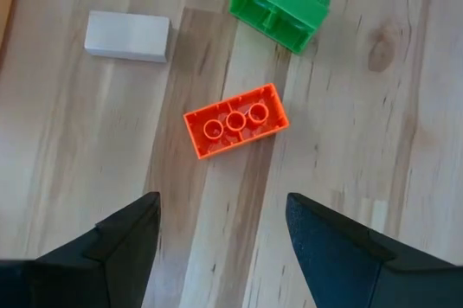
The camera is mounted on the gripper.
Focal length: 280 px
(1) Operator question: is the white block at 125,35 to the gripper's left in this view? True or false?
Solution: True.
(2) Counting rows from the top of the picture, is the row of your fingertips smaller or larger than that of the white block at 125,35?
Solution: Larger.
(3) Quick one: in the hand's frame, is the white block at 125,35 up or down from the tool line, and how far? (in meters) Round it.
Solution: Up 0.07 meters.
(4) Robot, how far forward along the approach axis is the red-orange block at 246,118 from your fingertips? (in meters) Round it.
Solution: 0.09 meters.
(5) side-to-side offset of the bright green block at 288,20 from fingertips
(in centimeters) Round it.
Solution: Right 5 centimeters.
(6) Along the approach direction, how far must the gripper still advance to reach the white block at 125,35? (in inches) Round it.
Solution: 5 inches.
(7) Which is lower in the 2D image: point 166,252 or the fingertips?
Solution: Point 166,252.
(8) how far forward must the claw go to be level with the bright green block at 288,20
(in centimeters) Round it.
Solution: 12 centimeters.
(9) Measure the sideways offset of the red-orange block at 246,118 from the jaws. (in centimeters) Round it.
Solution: Right 2 centimeters.
